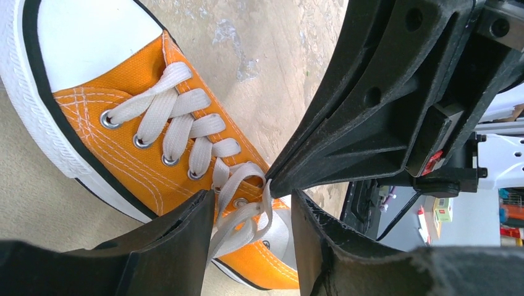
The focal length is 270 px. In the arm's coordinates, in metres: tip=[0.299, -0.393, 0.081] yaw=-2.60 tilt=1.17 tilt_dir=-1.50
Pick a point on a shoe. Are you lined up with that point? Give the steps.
Shoe: pixel (128, 123)
Spot straight below the gripper: (244, 195)
Offset right in the picture ≈ -0.060 m
Offset up in the picture ≈ 0.035 m
Picture right, in the arm's axes = (cos(yaw), sin(yaw)) = (cos(-2.60), sin(-2.60)) = (-0.857, -0.516)
Picture up, in the arm's axes = (-sin(yaw), cos(yaw)) = (0.516, -0.857)
Move = offset right * picture right + offset up * picture up = -0.060 * (-0.857, -0.516) + 0.035 * (0.516, -0.857) = (0.069, 0.001) m
New position = tip + move = (0.299, -0.393) + (0.069, 0.001) = (0.368, -0.392) m
Length of the move = sqrt(0.069^2 + 0.001^2) = 0.069 m
Lined up (within 0.02 m)? 0.069 >= 0.02, so no
